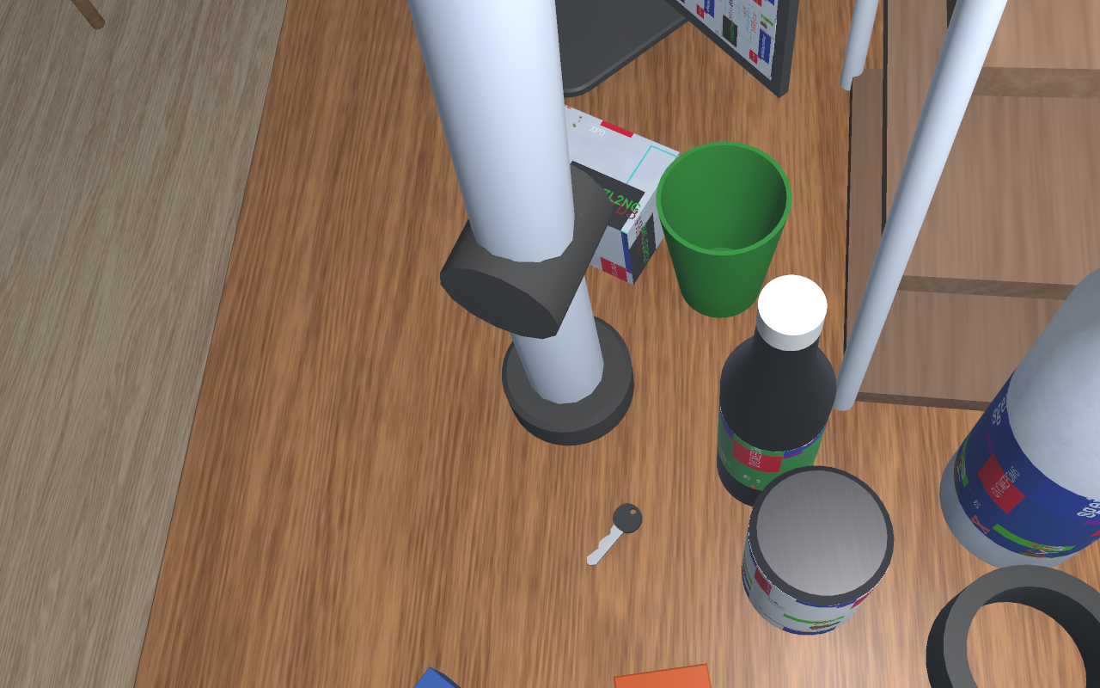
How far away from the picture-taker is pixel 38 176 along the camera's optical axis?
1906 mm

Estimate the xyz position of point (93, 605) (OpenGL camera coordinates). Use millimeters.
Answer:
(-698, -399, -1538)

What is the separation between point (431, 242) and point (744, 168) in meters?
0.246

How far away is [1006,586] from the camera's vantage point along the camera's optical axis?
558 millimetres

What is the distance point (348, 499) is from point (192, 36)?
1606 millimetres

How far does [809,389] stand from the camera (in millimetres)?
496

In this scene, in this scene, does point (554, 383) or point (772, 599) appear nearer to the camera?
point (772, 599)

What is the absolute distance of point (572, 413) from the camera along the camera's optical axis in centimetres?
65.0

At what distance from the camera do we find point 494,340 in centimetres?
71.8

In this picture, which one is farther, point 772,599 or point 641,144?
point 641,144

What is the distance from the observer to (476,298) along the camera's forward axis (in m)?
0.513

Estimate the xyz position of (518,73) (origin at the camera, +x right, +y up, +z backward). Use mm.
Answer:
(-11, 96, -356)

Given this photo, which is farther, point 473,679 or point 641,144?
point 641,144

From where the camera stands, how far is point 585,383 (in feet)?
2.083

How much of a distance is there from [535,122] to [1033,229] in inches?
10.94

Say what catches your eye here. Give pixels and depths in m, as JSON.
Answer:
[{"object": "cup", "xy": [723, 218], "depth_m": 0.691}, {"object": "can", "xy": [815, 549], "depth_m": 0.520}]

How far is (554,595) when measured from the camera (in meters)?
0.638

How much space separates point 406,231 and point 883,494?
1.279 feet
